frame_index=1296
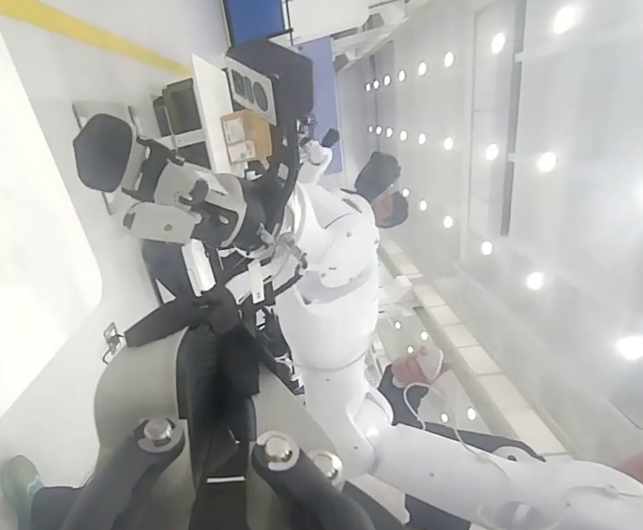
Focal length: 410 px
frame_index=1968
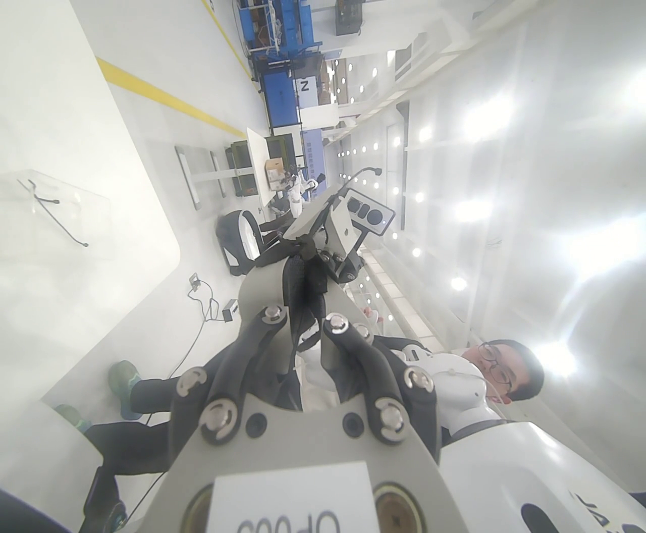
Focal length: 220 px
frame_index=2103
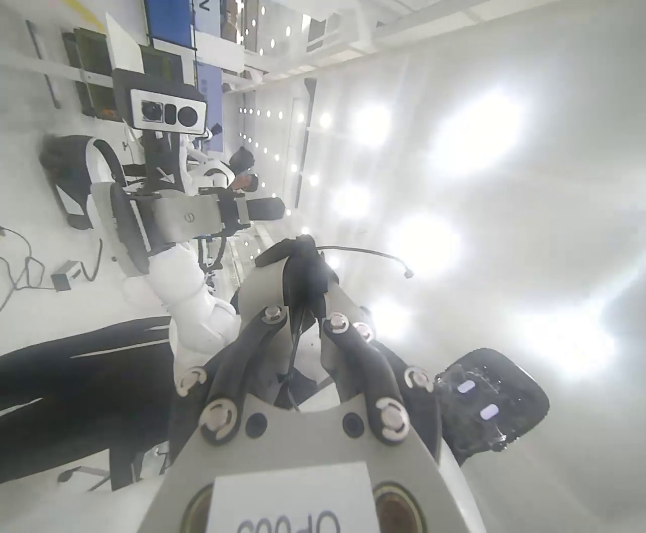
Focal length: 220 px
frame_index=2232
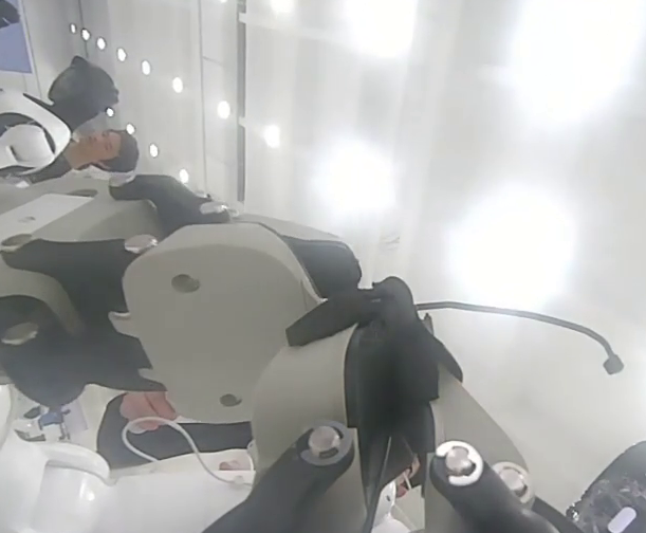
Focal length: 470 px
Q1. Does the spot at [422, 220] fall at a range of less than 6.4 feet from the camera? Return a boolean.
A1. False

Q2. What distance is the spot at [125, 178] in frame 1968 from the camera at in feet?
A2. 1.4

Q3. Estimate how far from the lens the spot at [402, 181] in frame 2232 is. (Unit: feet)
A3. 16.0

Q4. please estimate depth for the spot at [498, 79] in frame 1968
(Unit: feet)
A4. 11.7

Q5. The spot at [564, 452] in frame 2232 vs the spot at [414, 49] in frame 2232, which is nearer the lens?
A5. spot at [564, 452] in frame 2232

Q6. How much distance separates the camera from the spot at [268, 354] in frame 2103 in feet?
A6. 0.3

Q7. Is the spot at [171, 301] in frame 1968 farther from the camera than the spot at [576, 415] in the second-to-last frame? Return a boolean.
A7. False

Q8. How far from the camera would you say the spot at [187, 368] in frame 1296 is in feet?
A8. 0.4

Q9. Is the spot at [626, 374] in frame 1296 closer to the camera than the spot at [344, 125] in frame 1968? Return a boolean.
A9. True

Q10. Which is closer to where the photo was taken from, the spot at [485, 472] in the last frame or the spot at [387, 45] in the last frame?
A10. spot at [485, 472] in the last frame

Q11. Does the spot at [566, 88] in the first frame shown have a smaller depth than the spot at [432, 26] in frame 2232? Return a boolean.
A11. False

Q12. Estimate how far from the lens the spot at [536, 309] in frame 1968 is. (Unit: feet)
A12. 11.3

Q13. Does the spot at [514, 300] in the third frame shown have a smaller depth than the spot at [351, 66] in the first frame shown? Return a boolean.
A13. True

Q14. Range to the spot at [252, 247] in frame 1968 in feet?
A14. 8.2

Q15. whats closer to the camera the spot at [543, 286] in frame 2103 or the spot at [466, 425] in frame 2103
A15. spot at [466, 425] in frame 2103

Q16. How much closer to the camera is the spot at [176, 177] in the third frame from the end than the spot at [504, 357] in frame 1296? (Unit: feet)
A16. 14.5

